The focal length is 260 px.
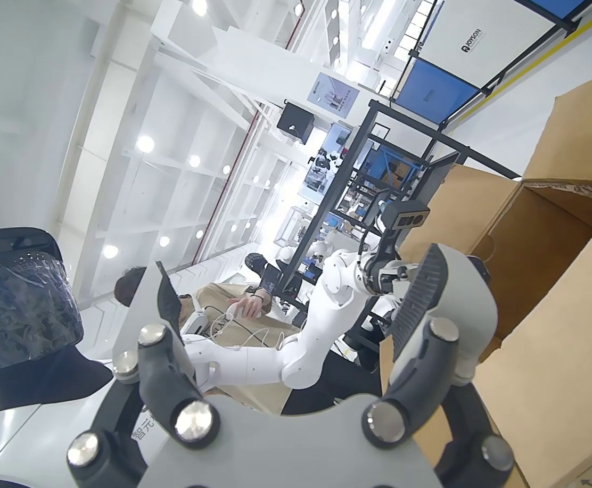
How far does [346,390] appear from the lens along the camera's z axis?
104.4 centimetres

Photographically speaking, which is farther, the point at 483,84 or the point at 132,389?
the point at 483,84

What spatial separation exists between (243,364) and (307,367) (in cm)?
15.2

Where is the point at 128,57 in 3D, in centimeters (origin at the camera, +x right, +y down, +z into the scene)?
(-206.2, -224.9, 298.4)

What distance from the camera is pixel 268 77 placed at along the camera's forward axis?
3.560 m

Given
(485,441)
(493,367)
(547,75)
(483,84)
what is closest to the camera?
(485,441)

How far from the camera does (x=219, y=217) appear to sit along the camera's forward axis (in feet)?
20.028

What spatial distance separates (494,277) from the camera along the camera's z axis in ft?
1.271

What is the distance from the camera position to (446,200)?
0.440 meters

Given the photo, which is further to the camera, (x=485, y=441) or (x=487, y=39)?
(x=487, y=39)

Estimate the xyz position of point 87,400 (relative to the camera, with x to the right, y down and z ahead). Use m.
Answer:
(-0.326, 0.246, 0.392)

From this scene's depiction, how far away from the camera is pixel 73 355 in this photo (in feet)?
1.432

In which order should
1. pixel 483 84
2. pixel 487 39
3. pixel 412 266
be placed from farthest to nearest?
1. pixel 483 84
2. pixel 487 39
3. pixel 412 266

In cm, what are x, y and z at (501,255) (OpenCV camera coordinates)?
(31.0, 2.3, 37.8)

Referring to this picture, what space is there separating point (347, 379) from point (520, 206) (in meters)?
0.948

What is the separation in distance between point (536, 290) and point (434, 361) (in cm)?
45.8

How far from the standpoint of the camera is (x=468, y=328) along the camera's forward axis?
7.2 cm

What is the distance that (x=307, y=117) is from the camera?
388.9 cm

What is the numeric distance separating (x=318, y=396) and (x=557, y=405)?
1003mm

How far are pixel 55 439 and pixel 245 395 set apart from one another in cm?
67.5

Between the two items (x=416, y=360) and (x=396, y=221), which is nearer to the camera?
(x=416, y=360)

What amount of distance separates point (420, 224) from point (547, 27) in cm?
292.5

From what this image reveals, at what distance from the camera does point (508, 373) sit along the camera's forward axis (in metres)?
0.221
